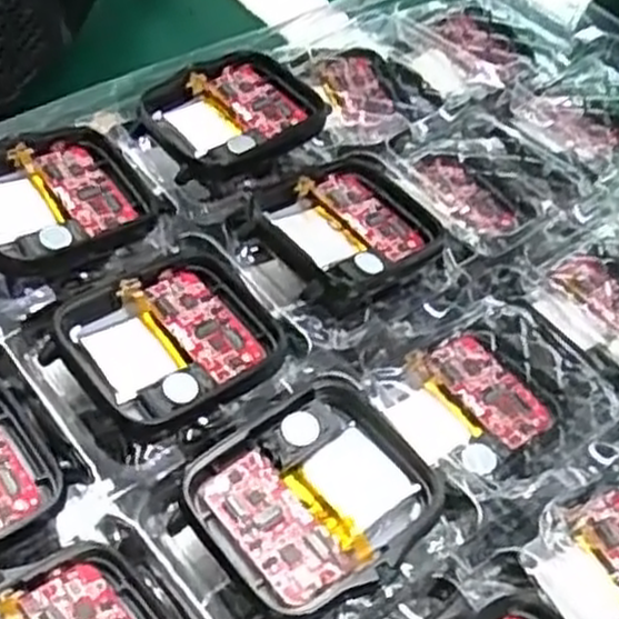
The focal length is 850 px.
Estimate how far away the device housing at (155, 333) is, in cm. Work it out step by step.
Opposite edges: (81, 387), (253, 296)
Real span ≈ 4.2 cm
Apparent span = √((253 - 81)² + (387 - 296)²) = 195 px
Distance = focal length · real span / apparent span = 850 · 4.2 / 195 = 18.3 cm
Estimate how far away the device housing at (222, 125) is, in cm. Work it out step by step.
Opposite edges: (176, 179), (321, 96)
Real span ≈ 4.6 cm
Apparent span = √((321 - 176)² + (179 - 96)²) = 167 px
Distance = focal length · real span / apparent span = 850 · 4.6 / 167 = 23.4 cm
